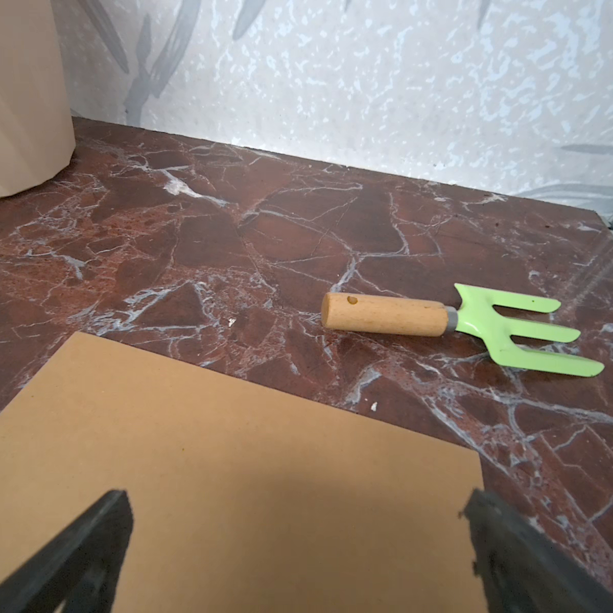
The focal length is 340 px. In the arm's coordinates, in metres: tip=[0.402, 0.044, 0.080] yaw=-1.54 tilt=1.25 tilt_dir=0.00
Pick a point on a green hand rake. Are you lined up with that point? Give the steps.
Green hand rake: pixel (349, 311)
Where the gripper would land if lowered straight down: (283, 563)
Error right in the image ≈ 0.037 m
Error up in the image ≈ 0.119 m
Image right, in the arm's axes = (cos(yaw), sin(yaw)) = (cos(-1.54), sin(-1.54)) = (0.031, -1.000)
Image up, in the arm's axes = (-sin(yaw), cos(yaw)) = (1.000, 0.031)
Move = error right * image right + error up * image up = 0.037 * (0.031, -1.000) + 0.119 * (1.000, 0.031) = (0.120, -0.033) m
New position = tip + move = (0.402, 0.044) + (0.120, -0.033) = (0.522, 0.011) m
Distance to move = sqrt(0.120^2 + (-0.033)^2) = 0.124 m
Lined up (within 0.02 m)? 0.124 >= 0.02, so no
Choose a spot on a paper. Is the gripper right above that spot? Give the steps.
Paper: pixel (295, 503)
Where the gripper would land if lowered straight down: (283, 563)
Error right in the image ≈ 0.005 m
Error up in the image ≈ 0.022 m
Image right, in the arm's axes = (cos(yaw), sin(yaw)) = (cos(-1.54), sin(-1.54)) = (0.031, -1.000)
Image up, in the arm's axes = (-sin(yaw), cos(yaw)) = (1.000, 0.031)
Move = error right * image right + error up * image up = 0.005 * (0.031, -1.000) + 0.022 * (1.000, 0.031) = (0.022, -0.004) m
New position = tip + move = (0.402, 0.044) + (0.022, -0.004) = (0.424, 0.040) m
Distance to move = sqrt(0.022^2 + (-0.004)^2) = 0.022 m
Lined up (within 0.02 m)? 0.022 >= 0.02, so no
